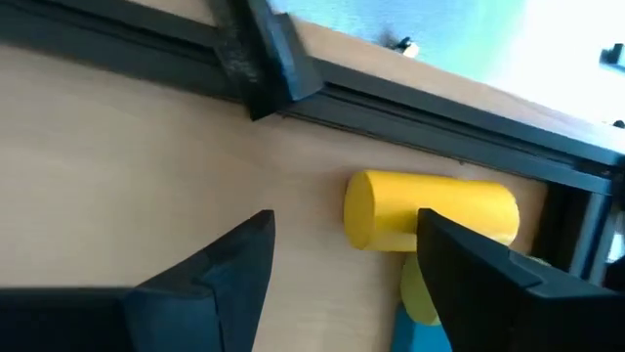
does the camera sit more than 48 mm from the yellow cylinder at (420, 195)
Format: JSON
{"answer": true}
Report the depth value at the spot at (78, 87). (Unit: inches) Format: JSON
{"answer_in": 4.3}
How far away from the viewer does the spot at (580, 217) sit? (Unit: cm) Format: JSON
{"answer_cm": 14.2}
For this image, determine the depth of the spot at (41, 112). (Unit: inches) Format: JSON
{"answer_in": 4.2}
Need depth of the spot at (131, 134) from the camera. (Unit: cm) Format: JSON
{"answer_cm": 11.3}
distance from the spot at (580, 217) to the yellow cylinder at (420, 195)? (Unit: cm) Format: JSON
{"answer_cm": 9.1}
